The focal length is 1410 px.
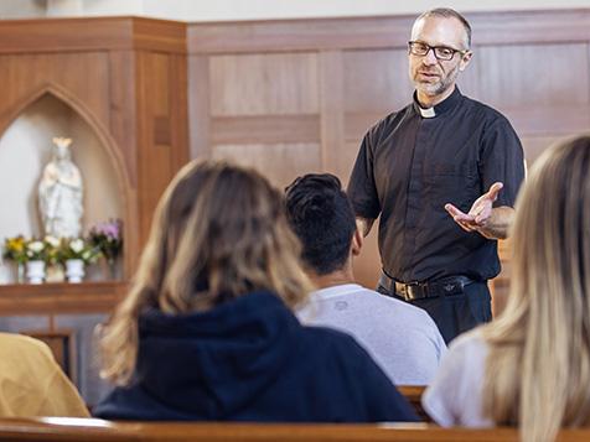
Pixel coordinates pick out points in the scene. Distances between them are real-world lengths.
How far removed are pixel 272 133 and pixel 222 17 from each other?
789mm

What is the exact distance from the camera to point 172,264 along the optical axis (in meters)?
2.29

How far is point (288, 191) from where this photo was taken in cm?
355

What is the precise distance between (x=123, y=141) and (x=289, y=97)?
41.8 inches

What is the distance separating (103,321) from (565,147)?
20.5ft

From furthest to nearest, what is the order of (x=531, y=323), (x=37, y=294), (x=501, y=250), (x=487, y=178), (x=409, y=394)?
1. (x=37, y=294)
2. (x=501, y=250)
3. (x=487, y=178)
4. (x=409, y=394)
5. (x=531, y=323)

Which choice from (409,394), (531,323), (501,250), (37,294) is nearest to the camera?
(531,323)

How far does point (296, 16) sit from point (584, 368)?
678 centimetres

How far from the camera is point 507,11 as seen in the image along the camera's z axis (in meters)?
8.55

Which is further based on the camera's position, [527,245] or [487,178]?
[487,178]

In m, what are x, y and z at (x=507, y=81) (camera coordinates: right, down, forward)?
(1.29, -0.85, 8.55)

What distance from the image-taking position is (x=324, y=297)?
3.38 m

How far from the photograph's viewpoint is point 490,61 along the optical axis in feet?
28.1

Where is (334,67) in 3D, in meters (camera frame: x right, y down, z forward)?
(0.24, -0.94, 8.62)

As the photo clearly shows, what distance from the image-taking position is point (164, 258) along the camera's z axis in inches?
91.5

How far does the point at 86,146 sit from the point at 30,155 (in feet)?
1.17

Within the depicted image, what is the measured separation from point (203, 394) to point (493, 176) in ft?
7.90

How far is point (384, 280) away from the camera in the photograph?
185 inches

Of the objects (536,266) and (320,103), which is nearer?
(536,266)

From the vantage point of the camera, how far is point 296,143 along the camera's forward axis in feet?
28.3

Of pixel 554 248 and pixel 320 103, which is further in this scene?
pixel 320 103

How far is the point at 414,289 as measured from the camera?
14.8 feet

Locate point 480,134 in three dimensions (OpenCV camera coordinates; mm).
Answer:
(591, -277, 4495)
